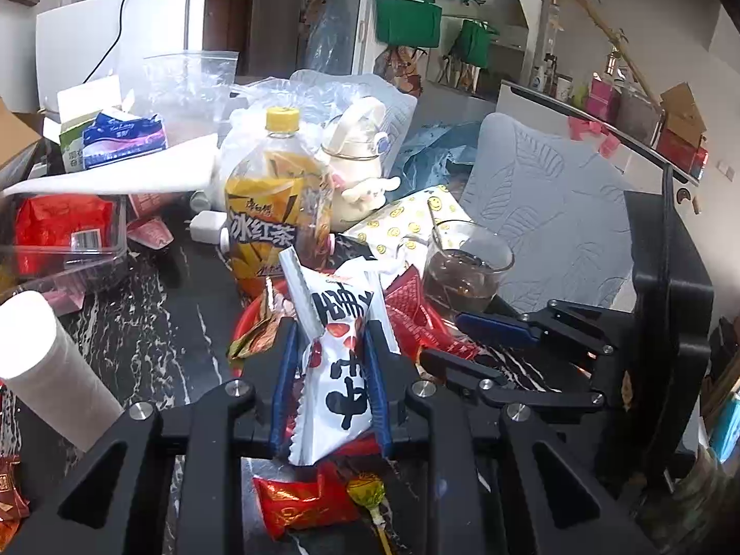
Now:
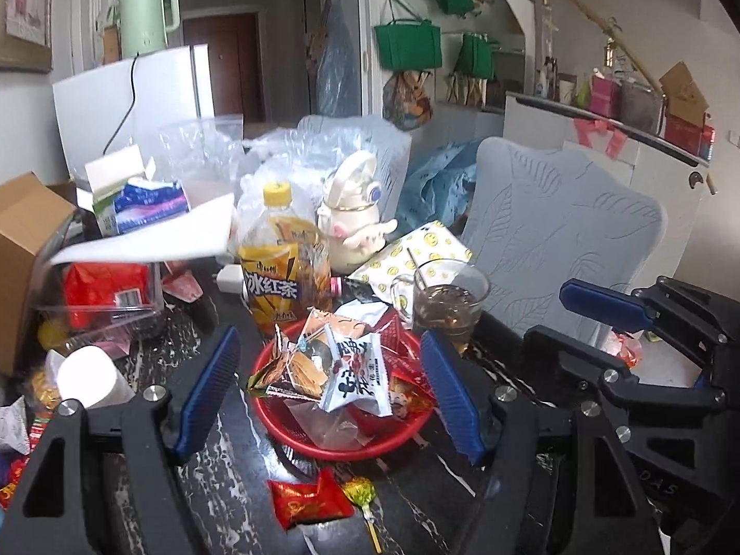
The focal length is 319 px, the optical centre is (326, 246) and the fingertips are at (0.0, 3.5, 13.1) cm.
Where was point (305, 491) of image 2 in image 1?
[302, 494]
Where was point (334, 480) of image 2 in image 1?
[337, 478]
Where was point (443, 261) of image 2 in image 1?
[460, 223]
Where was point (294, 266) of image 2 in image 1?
[295, 206]
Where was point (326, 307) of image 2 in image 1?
[321, 265]
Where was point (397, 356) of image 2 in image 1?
[415, 324]
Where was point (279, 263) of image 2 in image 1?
[276, 201]
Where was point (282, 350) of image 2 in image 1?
[275, 310]
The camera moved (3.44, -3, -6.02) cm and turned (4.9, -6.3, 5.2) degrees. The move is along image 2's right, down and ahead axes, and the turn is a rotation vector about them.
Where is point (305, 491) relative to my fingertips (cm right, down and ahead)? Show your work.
Match in image 1: (302, 494)
Lens distortion: too large to triangulate
Depth by eye ≈ 20.5 cm
Right of the camera ≈ -1.8 cm
Down from the camera ≈ 20.2 cm
From the fingertips = (right, down, depth) − fingertips = (-1.8, 20.2, 20.5) − (0.0, 3.5, 13.1) = (-1.8, 16.7, 7.4) cm
Would the fingertips close on that exact spot? no
